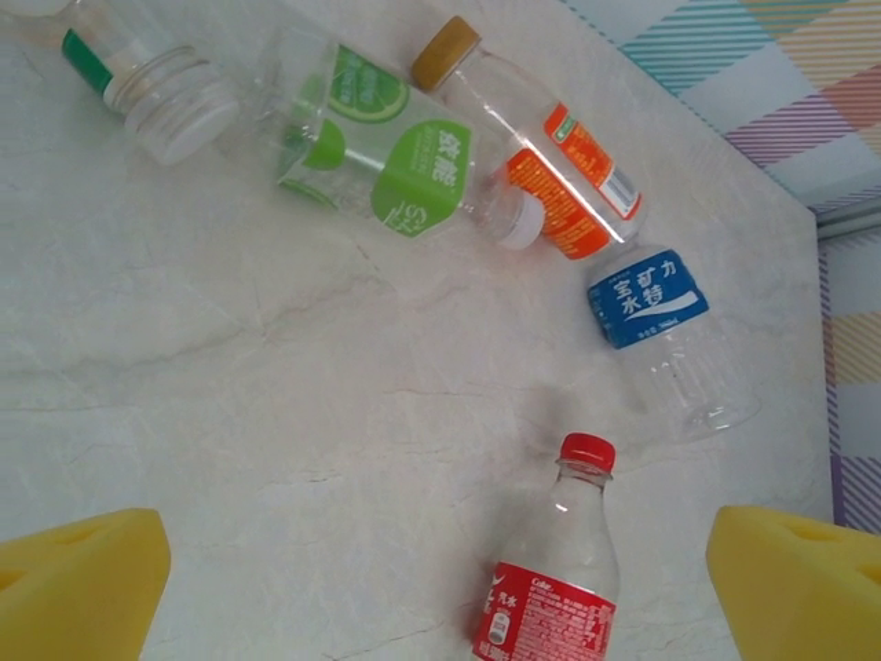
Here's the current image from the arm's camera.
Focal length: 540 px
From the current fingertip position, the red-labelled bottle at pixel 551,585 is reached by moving 2 inches to the right, 6 inches down and 4 inches forward.
